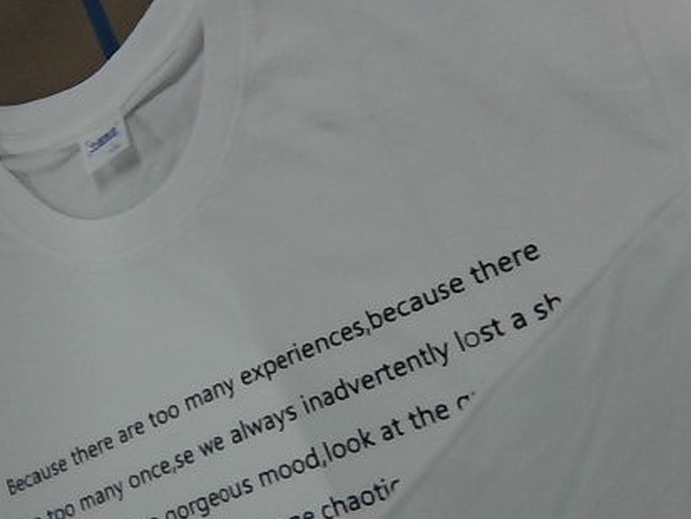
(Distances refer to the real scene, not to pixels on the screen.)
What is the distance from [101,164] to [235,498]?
17.7cm

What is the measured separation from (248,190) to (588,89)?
0.155 m

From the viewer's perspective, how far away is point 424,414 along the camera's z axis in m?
0.331

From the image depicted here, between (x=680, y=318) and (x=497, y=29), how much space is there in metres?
0.134

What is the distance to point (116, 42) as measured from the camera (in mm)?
395

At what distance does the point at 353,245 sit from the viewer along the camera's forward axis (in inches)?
13.54

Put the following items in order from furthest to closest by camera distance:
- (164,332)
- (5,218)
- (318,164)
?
(5,218), (164,332), (318,164)

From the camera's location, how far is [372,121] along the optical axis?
1.122 ft

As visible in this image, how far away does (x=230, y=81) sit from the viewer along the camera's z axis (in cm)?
36.8

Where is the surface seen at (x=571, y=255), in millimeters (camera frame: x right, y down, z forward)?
(88, -2, 308)

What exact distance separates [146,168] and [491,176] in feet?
0.571

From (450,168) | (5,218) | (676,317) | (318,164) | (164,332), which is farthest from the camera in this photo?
(5,218)

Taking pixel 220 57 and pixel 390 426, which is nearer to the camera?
pixel 390 426

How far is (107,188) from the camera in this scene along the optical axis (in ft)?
1.298

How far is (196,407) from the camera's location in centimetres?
37.3

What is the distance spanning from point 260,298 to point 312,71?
108mm

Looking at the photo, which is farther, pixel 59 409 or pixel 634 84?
pixel 59 409

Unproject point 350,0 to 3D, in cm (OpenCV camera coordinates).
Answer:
(0.2, -11.6, 34.7)

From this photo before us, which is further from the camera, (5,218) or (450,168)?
(5,218)

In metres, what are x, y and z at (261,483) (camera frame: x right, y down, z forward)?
(-0.039, 0.104, 0.359)

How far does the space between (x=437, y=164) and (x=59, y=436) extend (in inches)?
9.63

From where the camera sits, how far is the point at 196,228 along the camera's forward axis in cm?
37.5

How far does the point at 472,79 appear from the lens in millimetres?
325
